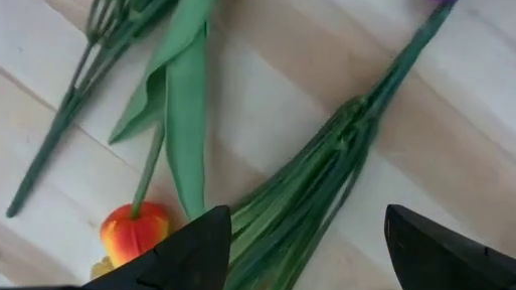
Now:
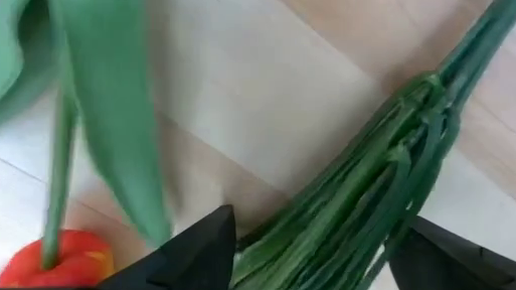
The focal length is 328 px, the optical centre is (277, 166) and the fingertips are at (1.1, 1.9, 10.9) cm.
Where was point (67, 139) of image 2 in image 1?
[157, 150]
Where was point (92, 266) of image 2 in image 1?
[155, 224]
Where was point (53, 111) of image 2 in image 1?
[154, 134]
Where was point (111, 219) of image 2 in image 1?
[172, 198]
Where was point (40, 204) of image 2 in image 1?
[135, 186]
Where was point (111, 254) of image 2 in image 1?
[167, 220]
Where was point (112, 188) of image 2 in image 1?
[175, 181]
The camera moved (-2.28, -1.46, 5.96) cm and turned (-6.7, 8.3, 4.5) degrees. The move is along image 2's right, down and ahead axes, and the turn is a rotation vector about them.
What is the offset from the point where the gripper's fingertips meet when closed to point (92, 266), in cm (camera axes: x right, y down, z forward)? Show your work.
Same point in image 1: (155, 224)
Lens distortion: small
Corrected for the turn = (155, 224) rotated by (6.7, -8.3, -4.5) degrees = (104, 199)
Parallax in y = 199 - 266 = -67 px
Pixels from centre = 199 - 166 = 33 px
Depth = (focal length * move down - pixels from centre * move ahead) / parallax = (328 * (-1.46) - 33 * 5.96) / (-67) = (-478.88 - 196.68) / (-67) = -675.56 / (-67) = 10.1 cm
Right of the camera = (x - centre x) * depth / focal length = (92 - 277) * 10.1 / 328 = -5.7 cm
Down from the camera = (y - centre y) * depth / focal length = (266 - 166) * 10.1 / 328 = 3.1 cm
From the fingertips = (right, down, depth) - fingertips = (-5.7, 3.1, 10.1) - (1.1, 1.9, 10.9) = (-6.8, 1.2, -0.8) cm
Between the fingers? no
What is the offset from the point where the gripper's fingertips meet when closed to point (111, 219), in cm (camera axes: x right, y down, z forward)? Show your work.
Same point in image 1: (172, 198)
Lens distortion: small
Corrected for the turn = (172, 198) rotated by (6.7, -8.3, -4.5) degrees = (119, 171)
Parallax in y = 171 - 219 = -48 px
Pixels from centre = 171 - 166 = 5 px
Depth = (focal length * move down - pixels from centre * move ahead) / parallax = (328 * (-1.46) - 5 * 5.96) / (-48) = (-478.88 - 29.8) / (-48) = -508.68 / (-48) = 10.6 cm
Right of the camera = (x - centre x) * depth / focal length = (111 - 277) * 10.6 / 328 = -5.4 cm
Down from the camera = (y - centre y) * depth / focal length = (219 - 166) * 10.6 / 328 = 1.7 cm
From the fingertips = (right, down, depth) - fingertips = (-5.4, 1.7, 10.6) - (1.1, 1.9, 10.9) = (-6.5, -0.2, -0.3) cm
Between the fingers? no
